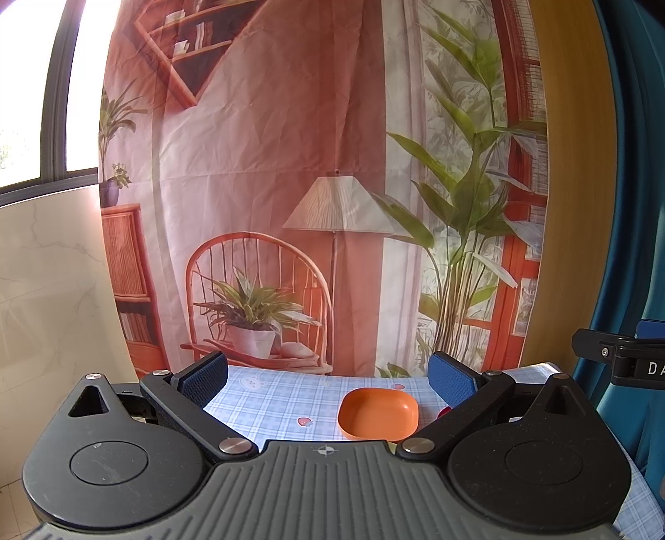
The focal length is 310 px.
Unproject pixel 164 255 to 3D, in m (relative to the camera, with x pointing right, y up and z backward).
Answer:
(-0.428, 0.058, -0.751)

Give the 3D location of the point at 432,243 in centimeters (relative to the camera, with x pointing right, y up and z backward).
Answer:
(22.7, 7.2, -62.7)

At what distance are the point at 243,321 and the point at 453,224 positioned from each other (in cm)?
54.8

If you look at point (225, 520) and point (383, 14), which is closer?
point (225, 520)

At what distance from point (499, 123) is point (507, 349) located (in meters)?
0.521

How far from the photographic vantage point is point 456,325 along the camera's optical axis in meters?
0.672

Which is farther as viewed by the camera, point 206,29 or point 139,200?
point 139,200

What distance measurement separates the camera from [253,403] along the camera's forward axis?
57.9cm

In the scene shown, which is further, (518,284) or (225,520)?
(518,284)

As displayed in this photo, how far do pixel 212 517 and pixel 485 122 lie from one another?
2.276 ft

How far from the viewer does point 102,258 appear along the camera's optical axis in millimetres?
878

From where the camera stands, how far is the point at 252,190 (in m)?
0.655

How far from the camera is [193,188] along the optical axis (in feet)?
2.220

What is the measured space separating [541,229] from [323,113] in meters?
0.530

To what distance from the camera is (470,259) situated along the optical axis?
24.36 inches

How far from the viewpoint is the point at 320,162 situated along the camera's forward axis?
0.611 meters

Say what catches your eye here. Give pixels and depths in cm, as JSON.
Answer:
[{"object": "checked tablecloth", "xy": [266, 403], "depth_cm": 58.2}]

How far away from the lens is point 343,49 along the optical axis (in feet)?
1.703
